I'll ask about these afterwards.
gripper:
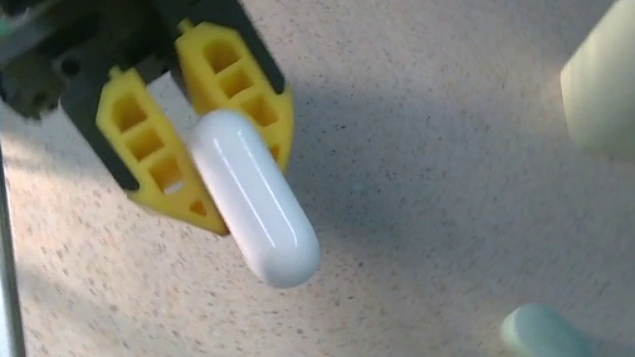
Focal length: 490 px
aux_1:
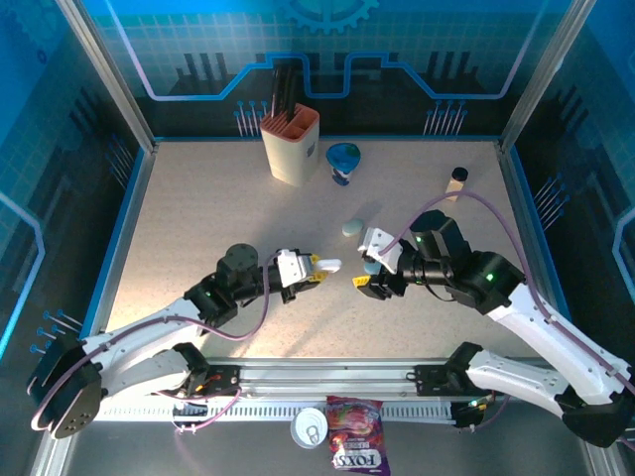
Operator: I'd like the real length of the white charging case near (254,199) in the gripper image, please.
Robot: About 5.9 centimeters
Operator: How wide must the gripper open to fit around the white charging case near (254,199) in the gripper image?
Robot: About 2.2 centimeters
